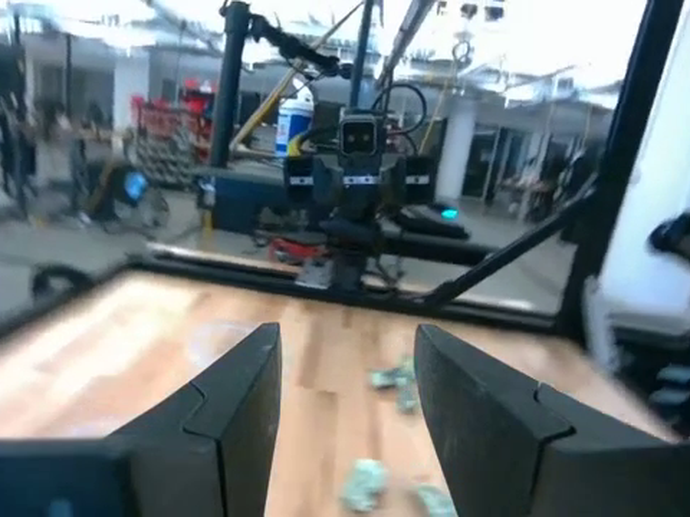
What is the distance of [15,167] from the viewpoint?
2.99 m

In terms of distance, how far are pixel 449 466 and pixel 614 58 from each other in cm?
352.4

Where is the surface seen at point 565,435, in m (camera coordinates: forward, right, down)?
(0.061, 0.028, 0.023)

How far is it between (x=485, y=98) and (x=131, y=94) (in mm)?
2443

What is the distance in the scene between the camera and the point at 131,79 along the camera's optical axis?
3180mm

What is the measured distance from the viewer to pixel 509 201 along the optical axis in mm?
3291

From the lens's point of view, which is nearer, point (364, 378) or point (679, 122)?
point (364, 378)

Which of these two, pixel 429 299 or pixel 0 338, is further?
pixel 429 299

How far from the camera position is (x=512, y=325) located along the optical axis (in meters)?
0.61

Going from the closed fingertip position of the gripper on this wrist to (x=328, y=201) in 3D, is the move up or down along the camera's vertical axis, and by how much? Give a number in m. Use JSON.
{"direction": "up", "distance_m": 0.090}

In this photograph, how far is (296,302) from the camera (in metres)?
0.54

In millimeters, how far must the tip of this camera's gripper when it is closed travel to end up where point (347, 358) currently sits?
345

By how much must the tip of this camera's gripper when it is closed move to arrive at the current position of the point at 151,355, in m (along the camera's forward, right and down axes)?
(0.286, -0.172, 0.065)

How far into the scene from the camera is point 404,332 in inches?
20.43

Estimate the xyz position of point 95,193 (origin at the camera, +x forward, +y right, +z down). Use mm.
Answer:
(3019, -1693, -444)

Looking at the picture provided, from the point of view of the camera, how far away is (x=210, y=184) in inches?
36.95

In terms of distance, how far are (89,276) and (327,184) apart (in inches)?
11.80

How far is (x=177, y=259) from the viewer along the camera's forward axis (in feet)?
2.02

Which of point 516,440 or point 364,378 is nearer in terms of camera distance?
point 516,440

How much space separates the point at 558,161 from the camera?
3177 millimetres

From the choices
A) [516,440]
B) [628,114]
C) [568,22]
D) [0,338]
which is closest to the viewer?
[516,440]

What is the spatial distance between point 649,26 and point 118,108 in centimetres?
343.4

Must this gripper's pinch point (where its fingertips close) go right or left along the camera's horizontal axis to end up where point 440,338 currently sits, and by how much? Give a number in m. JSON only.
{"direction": "right", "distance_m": 0.018}

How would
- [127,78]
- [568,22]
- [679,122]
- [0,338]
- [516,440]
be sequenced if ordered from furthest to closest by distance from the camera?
[127,78], [568,22], [679,122], [0,338], [516,440]

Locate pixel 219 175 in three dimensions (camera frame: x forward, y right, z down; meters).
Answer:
(0.934, -0.258, -0.168)

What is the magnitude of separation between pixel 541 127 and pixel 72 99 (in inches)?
128.16

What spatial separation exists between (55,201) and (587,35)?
365.3cm
